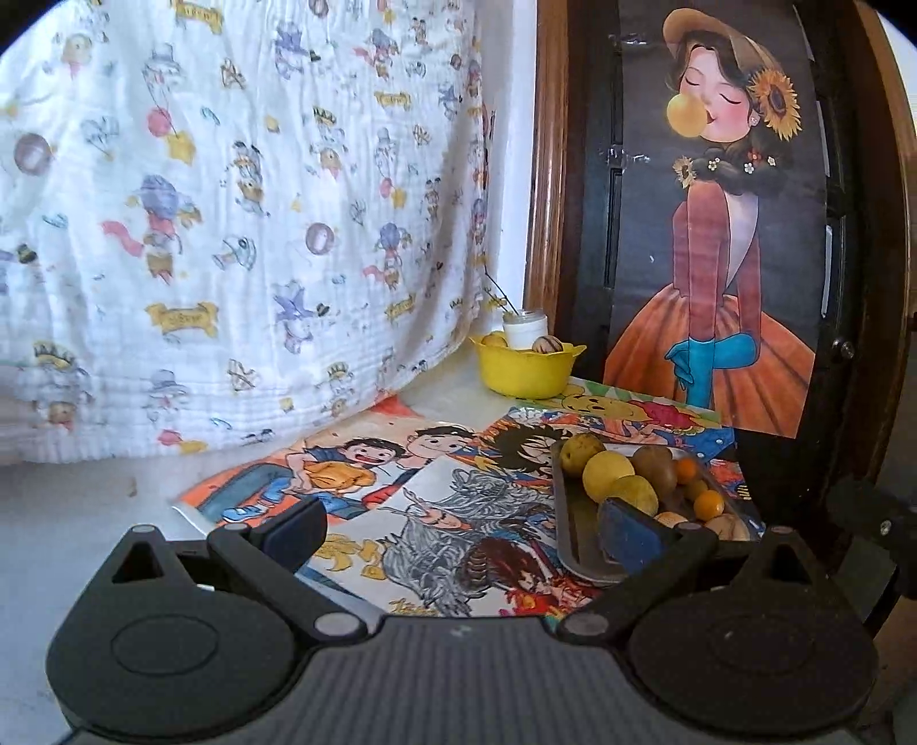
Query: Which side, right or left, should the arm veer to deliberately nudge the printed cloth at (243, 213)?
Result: left
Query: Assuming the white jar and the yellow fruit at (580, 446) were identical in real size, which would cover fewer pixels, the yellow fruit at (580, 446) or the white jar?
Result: the white jar
